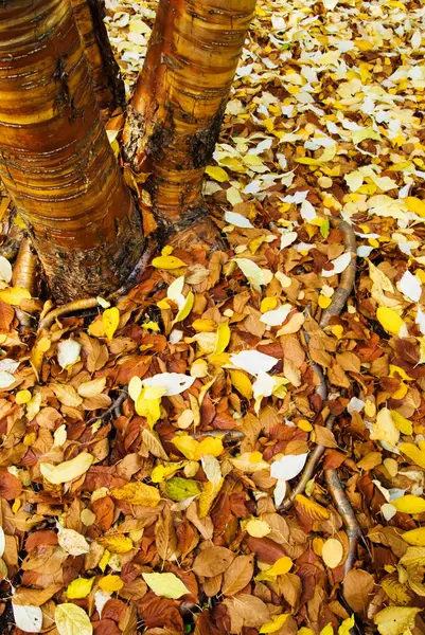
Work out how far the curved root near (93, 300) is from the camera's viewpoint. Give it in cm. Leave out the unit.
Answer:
108.9
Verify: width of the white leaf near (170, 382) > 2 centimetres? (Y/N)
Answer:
Y
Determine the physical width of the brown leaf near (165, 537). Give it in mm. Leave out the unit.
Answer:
30
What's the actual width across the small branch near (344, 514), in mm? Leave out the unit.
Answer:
19
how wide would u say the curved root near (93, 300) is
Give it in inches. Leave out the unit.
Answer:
1.1
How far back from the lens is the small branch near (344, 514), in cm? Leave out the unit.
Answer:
92.1
